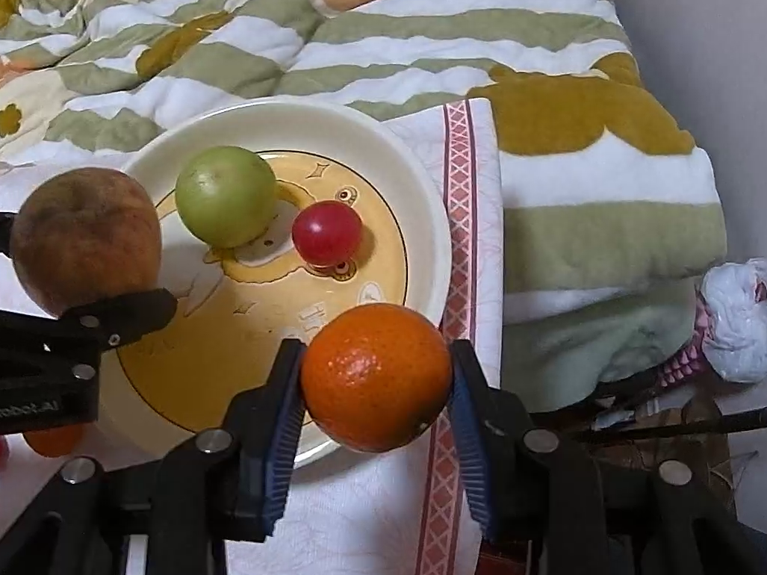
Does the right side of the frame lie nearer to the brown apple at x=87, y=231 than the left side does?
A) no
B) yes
A
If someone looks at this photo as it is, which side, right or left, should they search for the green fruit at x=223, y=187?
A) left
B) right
A
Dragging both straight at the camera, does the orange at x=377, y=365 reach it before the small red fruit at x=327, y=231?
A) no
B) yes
B
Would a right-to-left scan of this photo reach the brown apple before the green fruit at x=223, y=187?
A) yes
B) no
B
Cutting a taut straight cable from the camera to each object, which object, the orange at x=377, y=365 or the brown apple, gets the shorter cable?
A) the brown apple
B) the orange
B
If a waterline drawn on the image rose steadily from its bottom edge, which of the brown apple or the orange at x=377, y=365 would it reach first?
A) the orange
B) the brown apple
A
